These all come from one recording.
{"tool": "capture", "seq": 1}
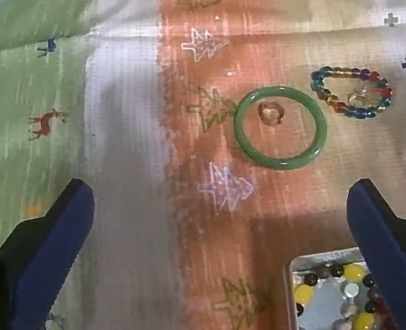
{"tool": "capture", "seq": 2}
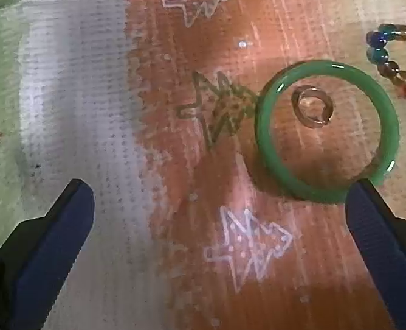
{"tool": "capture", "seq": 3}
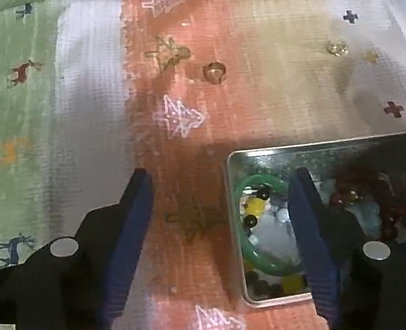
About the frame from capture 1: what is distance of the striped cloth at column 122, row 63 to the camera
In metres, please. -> ~0.310 metres.
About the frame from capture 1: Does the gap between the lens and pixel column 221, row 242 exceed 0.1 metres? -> Yes.
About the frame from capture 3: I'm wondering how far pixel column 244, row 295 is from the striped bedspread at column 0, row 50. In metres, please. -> ~0.313 metres.
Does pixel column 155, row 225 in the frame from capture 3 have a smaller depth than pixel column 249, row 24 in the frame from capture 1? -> Yes.
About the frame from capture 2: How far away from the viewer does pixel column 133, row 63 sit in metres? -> ~0.187 metres.
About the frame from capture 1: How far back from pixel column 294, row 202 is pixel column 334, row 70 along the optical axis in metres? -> ~0.041 metres.
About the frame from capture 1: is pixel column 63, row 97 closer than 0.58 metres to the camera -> Yes.
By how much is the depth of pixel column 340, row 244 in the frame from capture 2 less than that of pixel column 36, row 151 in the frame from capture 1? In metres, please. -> 0.115 metres.
